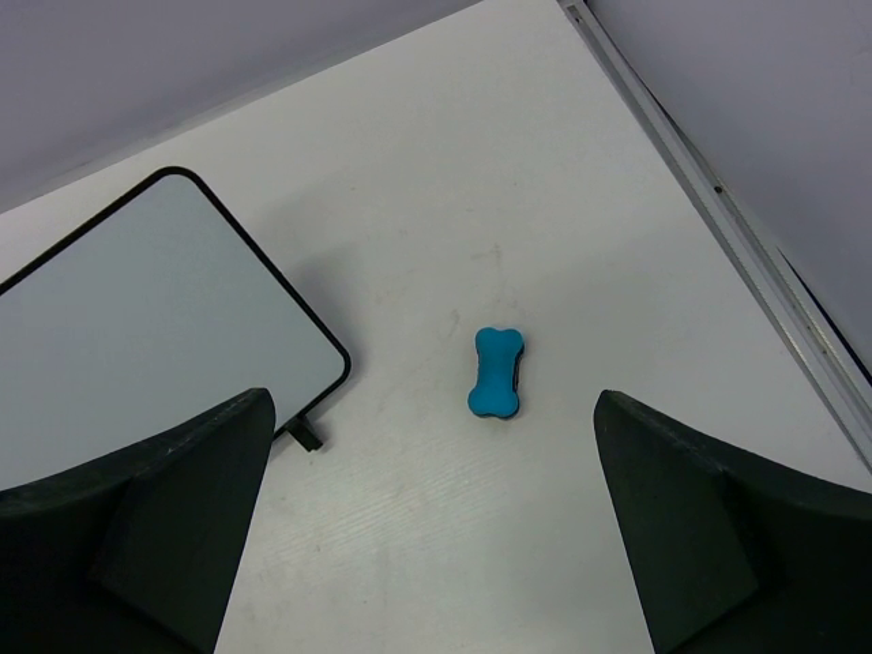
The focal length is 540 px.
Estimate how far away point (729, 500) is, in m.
0.080
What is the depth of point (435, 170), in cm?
52.4
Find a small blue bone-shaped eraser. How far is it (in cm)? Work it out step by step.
Position in the image: (497, 346)
Edge pixels: (491, 416), (501, 331)
Size in the image = √((501 − 491)² + (416 − 331)²) = 86 px
Real size ≈ 6.9 cm
Depth = focal length × real size ÷ size in the image = 540 × 6.9 ÷ 86 = 43.3 cm
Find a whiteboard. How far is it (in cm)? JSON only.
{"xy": [156, 314], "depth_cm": 39.8}
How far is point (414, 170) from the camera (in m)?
0.529
